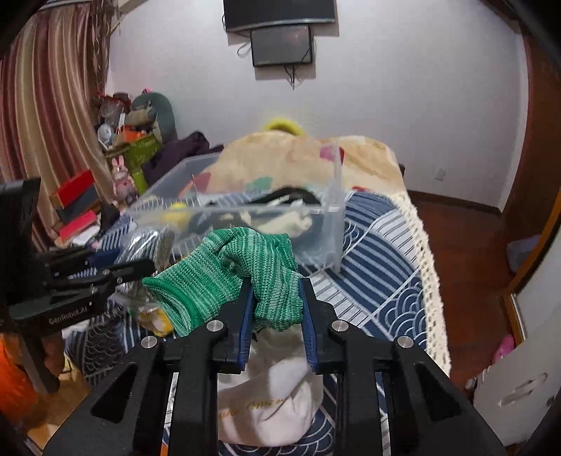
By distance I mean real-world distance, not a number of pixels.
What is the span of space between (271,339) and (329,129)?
5.012 ft

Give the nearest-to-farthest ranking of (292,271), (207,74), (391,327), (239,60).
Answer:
(292,271) → (391,327) → (239,60) → (207,74)

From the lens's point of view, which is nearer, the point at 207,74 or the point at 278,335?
the point at 278,335

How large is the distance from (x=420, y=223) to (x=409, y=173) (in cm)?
150.3

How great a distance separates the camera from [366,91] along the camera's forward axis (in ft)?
3.677

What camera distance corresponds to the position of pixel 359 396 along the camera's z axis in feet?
0.141

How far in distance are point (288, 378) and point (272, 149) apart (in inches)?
29.22

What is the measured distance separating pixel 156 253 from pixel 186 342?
143mm

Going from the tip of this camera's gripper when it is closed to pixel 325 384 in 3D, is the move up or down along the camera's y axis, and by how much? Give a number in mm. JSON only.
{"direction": "down", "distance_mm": 75}

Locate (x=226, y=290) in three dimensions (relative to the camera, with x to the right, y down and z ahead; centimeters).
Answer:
(-2.8, 3.4, 12.2)

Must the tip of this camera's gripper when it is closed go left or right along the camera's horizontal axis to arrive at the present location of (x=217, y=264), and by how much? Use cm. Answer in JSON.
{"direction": "left", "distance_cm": 3.5}

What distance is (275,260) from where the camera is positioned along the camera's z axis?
0.394 feet

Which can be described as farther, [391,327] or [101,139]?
[101,139]

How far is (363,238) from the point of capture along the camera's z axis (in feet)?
0.736

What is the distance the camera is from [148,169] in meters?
0.854

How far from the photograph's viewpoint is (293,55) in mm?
1027

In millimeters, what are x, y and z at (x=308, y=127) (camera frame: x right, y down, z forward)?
(240, -750, 1397)

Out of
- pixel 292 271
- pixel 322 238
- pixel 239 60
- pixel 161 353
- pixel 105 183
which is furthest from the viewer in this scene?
pixel 105 183

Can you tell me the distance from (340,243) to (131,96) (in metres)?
2.279

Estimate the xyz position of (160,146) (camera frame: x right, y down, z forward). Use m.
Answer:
(-0.933, -0.707, 1.505)

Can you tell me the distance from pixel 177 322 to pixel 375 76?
159.7 centimetres

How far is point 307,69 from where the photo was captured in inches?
44.35

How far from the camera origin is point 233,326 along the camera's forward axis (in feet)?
0.259

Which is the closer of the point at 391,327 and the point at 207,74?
the point at 391,327

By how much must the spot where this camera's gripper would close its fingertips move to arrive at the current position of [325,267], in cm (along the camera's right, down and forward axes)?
(5.1, -0.2, 8.4)

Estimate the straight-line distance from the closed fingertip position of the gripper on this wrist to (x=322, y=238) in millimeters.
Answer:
77

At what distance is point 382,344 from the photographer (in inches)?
2.63
